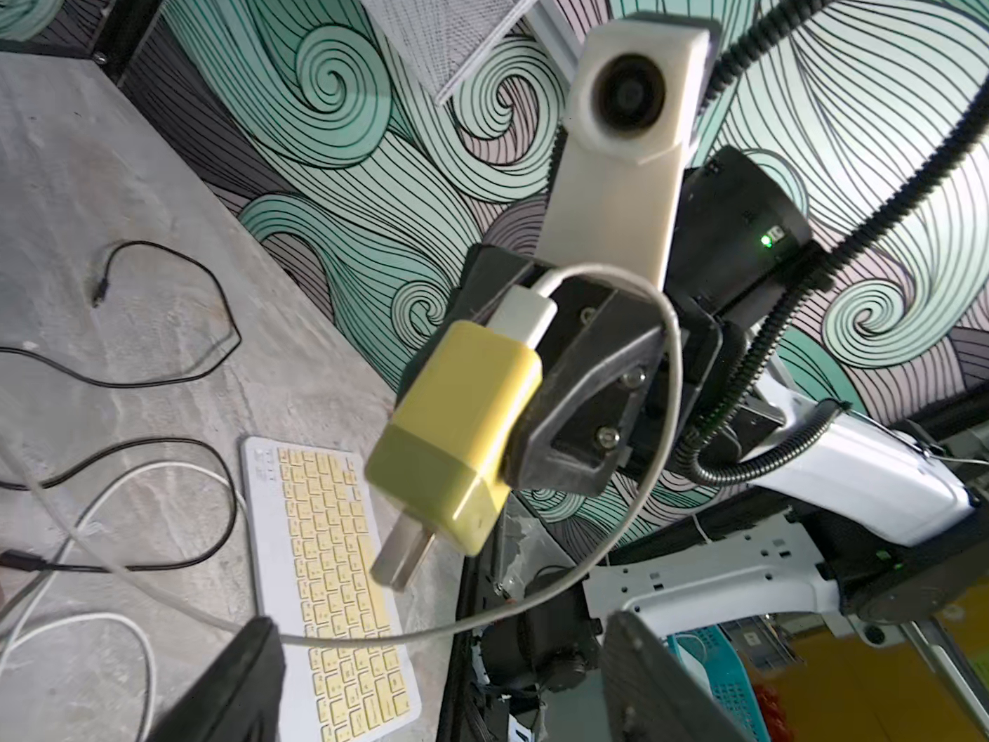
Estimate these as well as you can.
Can you confirm the jaws are lined up with the yellow charger near (461, 431) to within 4 centimetres? yes
How much does the wrist need to advance for the fingertips to be even with the yellow charger near (461, 431)? Something like 2.6 centimetres.
